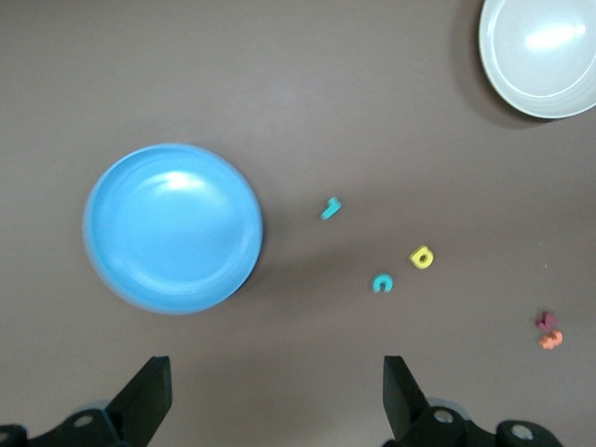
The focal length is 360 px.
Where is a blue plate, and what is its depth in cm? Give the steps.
Pixel: (172, 223)
Edges: (111, 166), (235, 290)
Apparent span = √((235 - 111)² + (290 - 166)²) = 175 px
Actual span ≈ 19.9 cm
Depth = focal length · actual span / apparent span = 360 · 19.9 / 175 = 40.9 cm
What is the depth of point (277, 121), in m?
0.42
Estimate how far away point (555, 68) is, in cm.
43.4
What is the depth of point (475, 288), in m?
0.49
